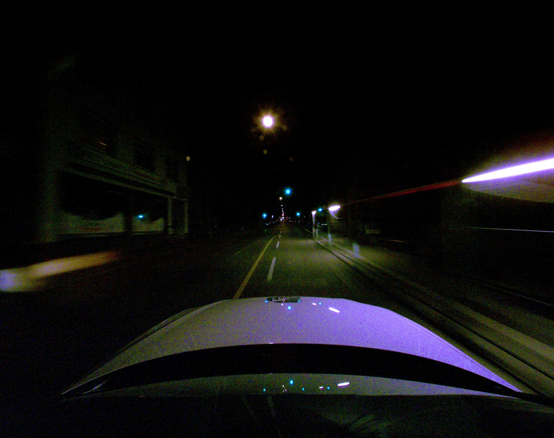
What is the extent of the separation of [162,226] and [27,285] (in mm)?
8805

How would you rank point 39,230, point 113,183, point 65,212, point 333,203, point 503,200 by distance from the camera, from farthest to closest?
point 333,203
point 503,200
point 113,183
point 65,212
point 39,230

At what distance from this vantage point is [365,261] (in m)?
7.04

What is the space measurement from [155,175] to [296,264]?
1116 cm

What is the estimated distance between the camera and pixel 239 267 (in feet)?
22.5

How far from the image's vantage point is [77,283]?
5.72 meters

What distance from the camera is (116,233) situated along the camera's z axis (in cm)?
1017

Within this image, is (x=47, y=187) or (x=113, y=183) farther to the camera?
(x=113, y=183)

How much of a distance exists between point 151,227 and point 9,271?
623cm

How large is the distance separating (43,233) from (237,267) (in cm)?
665

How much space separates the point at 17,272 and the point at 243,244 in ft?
30.1

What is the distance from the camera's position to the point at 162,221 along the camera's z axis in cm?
1408

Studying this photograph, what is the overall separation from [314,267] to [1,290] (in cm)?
806

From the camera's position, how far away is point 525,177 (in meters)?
16.3

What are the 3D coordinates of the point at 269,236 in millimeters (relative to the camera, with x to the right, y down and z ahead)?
(-1056, 1726, 19813)

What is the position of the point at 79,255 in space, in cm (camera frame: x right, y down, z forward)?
(-794, 145, 818)

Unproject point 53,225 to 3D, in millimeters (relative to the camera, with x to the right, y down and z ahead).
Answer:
(-7943, 254, 7245)

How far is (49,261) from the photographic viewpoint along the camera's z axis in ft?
23.3

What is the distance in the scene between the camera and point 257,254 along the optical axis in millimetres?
9301

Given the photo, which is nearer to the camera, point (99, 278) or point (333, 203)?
point (99, 278)

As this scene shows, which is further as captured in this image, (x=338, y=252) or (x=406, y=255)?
(x=338, y=252)

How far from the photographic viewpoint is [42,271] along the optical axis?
22.6ft

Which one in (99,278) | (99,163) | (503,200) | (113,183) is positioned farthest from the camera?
(503,200)
